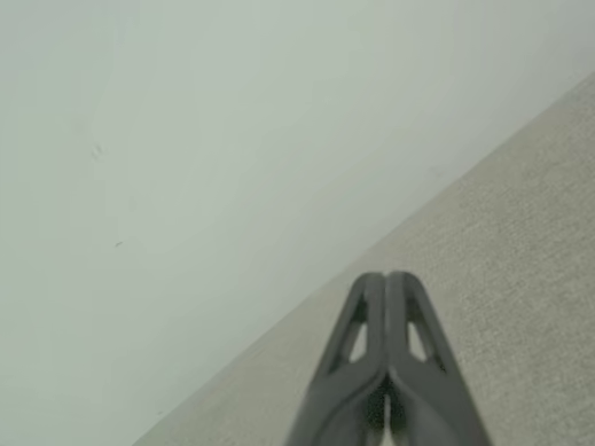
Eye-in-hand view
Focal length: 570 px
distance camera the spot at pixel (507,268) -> 29.4 centimetres
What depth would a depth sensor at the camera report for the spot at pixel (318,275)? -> 76.0 centimetres
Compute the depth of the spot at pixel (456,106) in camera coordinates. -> 61.0 centimetres
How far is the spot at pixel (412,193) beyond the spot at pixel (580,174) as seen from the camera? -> 37.3 centimetres
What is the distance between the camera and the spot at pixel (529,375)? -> 23.1 centimetres
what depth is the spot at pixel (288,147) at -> 67.6 centimetres
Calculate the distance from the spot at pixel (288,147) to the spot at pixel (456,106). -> 20.1 centimetres
